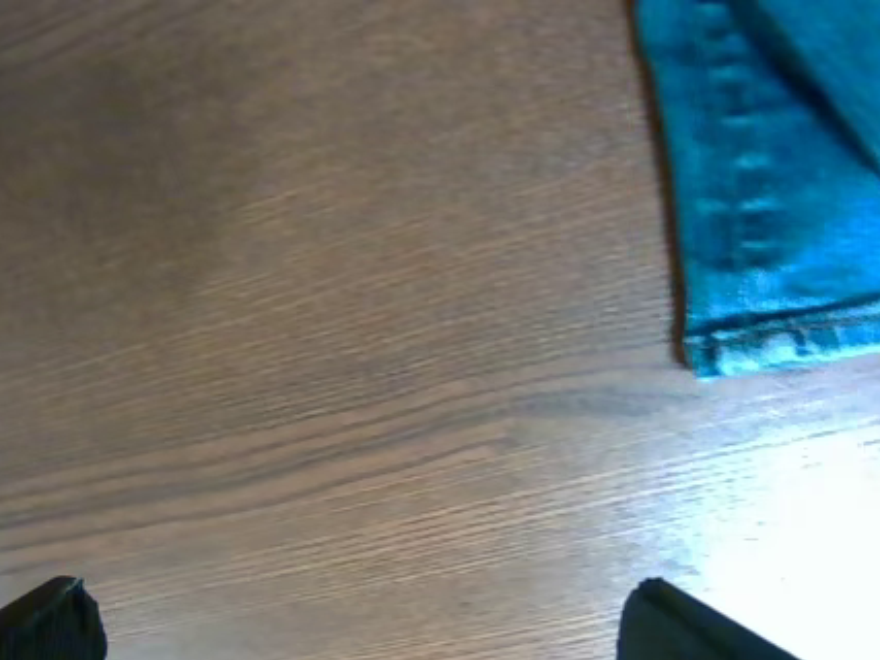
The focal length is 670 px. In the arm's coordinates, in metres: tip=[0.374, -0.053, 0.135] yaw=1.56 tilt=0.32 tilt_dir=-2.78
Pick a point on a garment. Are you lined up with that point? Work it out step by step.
Garment: at (841, 104)
Where the gripper would land: (407, 416)
Error right in the image ≈ 0.121 m
Error up in the image ≈ 0.096 m
Image right, in the arm's axes = (cos(yaw), sin(yaw)) = (cos(1.56), sin(1.56)) = (0.011, 1.000)
Image up, in the arm's axes = (-sin(yaw), cos(yaw)) = (-1.000, 0.011)
Move = error right × image right + error up × image up = 0.121 × (0.011, 1.000) + 0.096 × (-1.000, 0.011) = (-0.095, 0.122) m
Target = tip + move = (0.374, -0.053) + (-0.095, 0.122) = (0.279, 0.069) m
Length of the move = √((-0.095)² + 0.122²) = 0.155 m
Lined up (within 0.02 m)? 0.155 ≥ 0.02, so no
